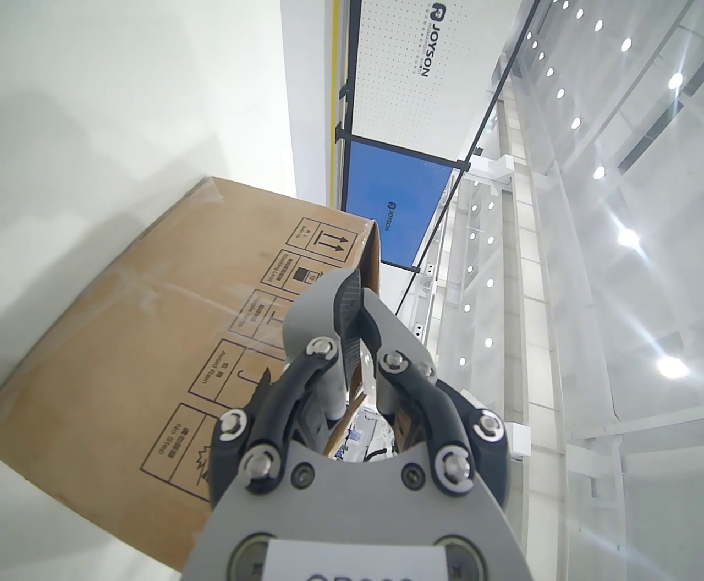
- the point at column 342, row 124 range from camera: 219.3cm
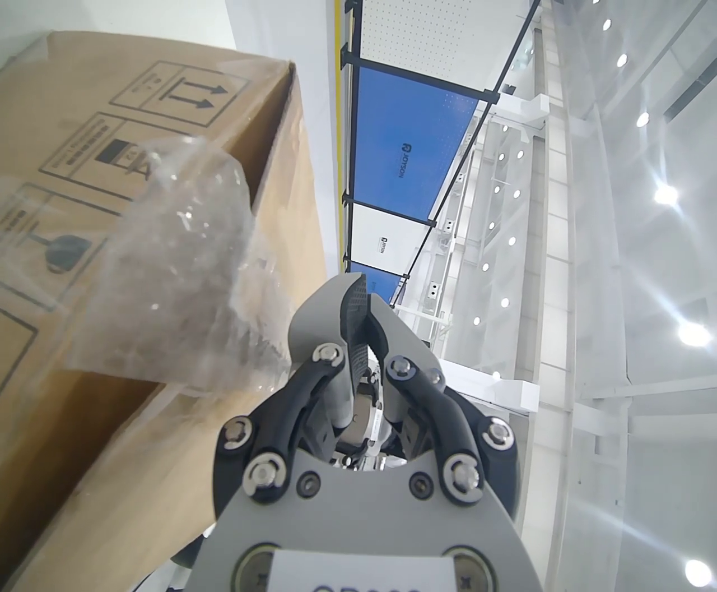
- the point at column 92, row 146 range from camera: 8.5cm
